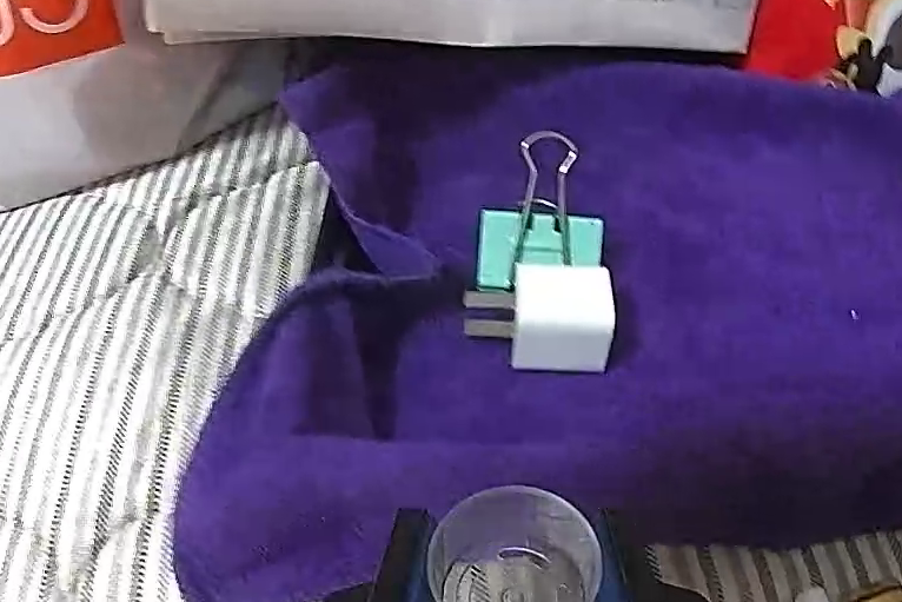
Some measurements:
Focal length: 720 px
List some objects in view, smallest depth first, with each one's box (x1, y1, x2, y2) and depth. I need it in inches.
white power adapter: [511, 263, 616, 372], 8.2 in
green binder clip: [464, 131, 603, 338], 9.6 in

